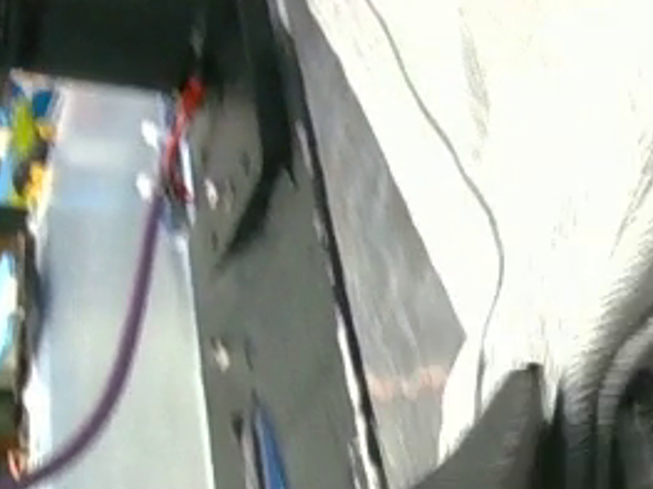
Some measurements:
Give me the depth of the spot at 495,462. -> Approx. 105 millimeters
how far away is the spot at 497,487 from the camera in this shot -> Approx. 97 millimeters
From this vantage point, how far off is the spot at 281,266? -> Approx. 343 millimeters
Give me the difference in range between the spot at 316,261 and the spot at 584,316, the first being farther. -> Approx. 188 millimeters
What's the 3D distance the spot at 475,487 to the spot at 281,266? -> Approx. 247 millimeters
